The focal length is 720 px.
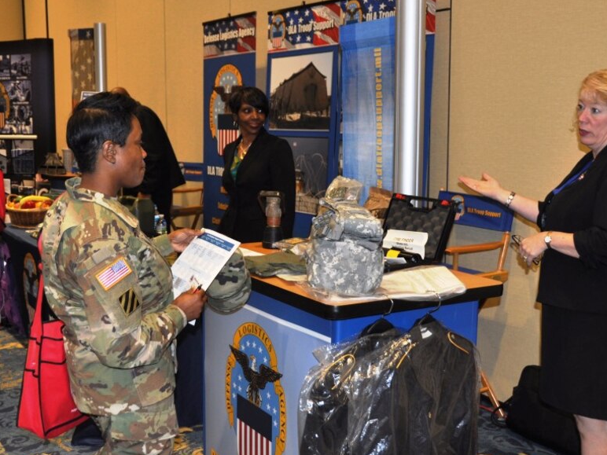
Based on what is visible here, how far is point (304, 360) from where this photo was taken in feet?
6.75

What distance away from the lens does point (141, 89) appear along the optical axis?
23.7 ft

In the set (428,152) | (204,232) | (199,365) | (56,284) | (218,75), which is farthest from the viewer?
(218,75)

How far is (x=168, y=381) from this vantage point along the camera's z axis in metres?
1.85

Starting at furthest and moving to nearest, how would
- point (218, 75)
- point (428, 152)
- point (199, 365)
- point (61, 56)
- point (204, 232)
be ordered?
point (61, 56) > point (218, 75) > point (428, 152) > point (199, 365) > point (204, 232)

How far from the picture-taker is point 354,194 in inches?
94.8

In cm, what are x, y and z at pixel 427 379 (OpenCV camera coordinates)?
(32, 40, 189)

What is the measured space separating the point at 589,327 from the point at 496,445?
1.17 meters

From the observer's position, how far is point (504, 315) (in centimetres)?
377

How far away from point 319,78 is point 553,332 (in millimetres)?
2540

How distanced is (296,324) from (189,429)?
1.53 meters

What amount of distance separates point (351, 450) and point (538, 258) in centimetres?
92

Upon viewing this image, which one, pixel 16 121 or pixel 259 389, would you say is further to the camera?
pixel 16 121

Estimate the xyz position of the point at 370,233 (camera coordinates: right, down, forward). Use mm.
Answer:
(186, 18, 1997)

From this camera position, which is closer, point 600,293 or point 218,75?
point 600,293

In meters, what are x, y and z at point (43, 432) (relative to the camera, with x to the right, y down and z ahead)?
(-0.79, 0.62, 2.14)

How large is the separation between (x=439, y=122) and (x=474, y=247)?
838 mm

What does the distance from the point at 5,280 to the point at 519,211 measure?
3626 millimetres

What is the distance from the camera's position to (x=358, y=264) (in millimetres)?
2003

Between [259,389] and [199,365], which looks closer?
[259,389]

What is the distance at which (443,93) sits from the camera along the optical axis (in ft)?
13.0

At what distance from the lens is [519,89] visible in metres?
3.57

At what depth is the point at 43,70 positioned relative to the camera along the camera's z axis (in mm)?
8962
